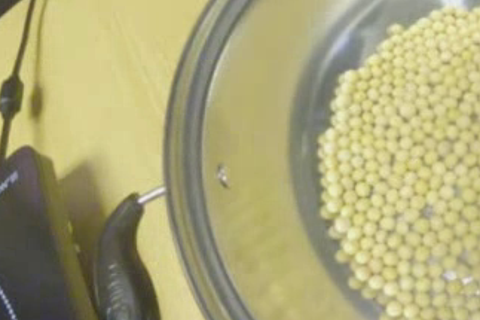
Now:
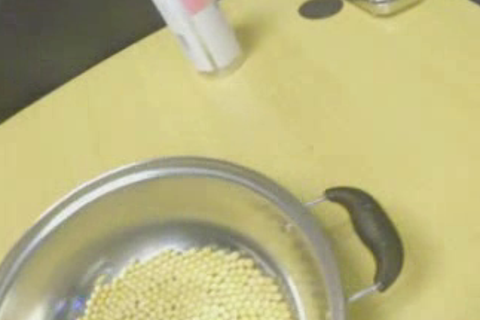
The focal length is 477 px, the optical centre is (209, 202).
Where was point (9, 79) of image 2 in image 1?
out of view
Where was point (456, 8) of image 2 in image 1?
out of view
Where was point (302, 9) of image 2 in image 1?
out of view
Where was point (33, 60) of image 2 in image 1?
out of view
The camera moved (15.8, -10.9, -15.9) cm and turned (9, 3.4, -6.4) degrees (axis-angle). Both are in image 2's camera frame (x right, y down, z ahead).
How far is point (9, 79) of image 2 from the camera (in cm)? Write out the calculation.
In image 1: out of view, so can't triangulate
Depth ≈ 60.4 cm
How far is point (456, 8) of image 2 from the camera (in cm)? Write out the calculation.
In image 1: out of view, so can't triangulate
Depth ≈ 44.3 cm
